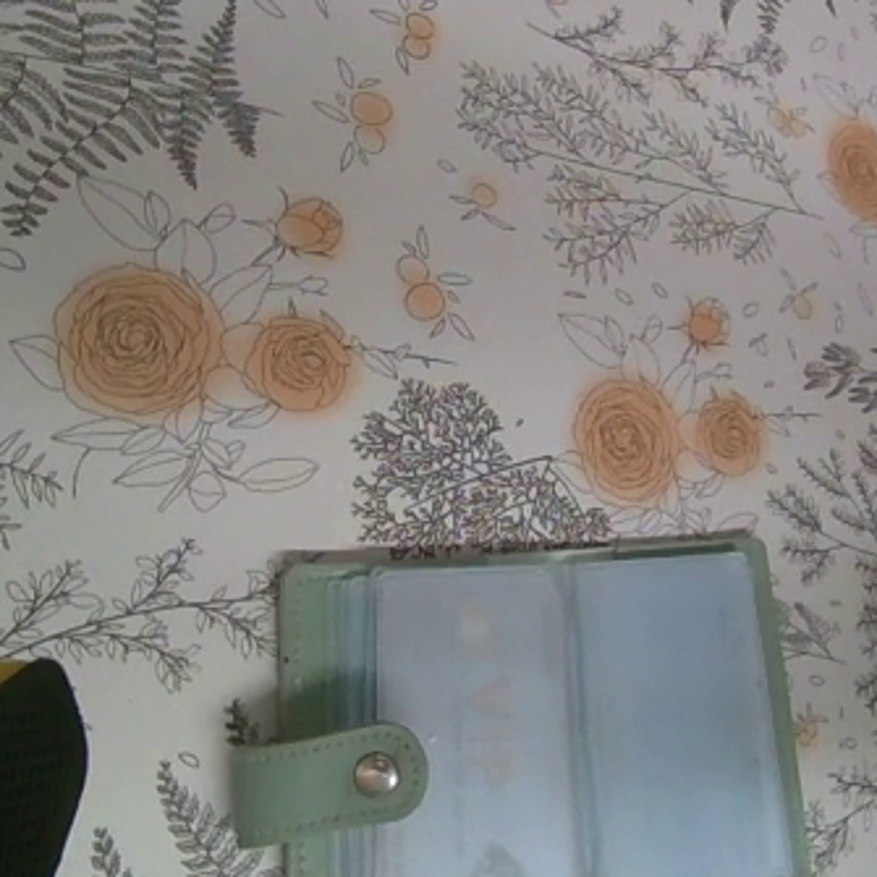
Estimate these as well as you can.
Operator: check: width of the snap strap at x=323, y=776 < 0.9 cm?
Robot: No
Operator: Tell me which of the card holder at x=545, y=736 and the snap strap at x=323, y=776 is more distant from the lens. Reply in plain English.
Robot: Seen from the camera, of the card holder at x=545, y=736 and the snap strap at x=323, y=776 the further one is the card holder.
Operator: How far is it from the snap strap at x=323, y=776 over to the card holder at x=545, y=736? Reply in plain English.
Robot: The vector from the snap strap at x=323, y=776 to the card holder at x=545, y=736 has a length of 2.6 in.
